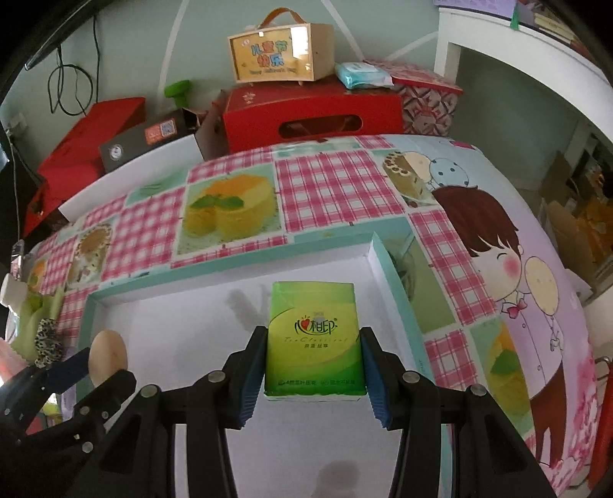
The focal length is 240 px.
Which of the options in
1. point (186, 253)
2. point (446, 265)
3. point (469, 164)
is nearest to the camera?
point (446, 265)

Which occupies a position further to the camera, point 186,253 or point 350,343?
point 186,253

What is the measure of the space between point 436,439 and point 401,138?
1.229 feet

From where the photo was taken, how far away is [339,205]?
231 millimetres

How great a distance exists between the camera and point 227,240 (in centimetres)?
21.9

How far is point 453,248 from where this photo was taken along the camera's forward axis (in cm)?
19.8

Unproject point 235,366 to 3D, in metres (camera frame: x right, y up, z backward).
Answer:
(-0.030, -0.038, -0.085)

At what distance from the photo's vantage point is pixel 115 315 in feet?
0.589

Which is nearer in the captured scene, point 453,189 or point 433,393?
point 433,393

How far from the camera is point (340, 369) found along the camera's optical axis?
3.87 inches

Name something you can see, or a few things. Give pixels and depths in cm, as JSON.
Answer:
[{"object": "green tissue pack", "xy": [313, 339], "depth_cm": 10.6}]

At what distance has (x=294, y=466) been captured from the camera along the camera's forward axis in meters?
0.117

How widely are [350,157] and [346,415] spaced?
0.917 ft

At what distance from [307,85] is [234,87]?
19.7cm

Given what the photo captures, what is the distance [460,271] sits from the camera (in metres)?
0.184

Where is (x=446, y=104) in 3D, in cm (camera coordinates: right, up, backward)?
(31.9, 39.0, -38.0)

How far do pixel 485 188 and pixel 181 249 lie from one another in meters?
0.370

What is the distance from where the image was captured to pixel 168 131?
28.9cm
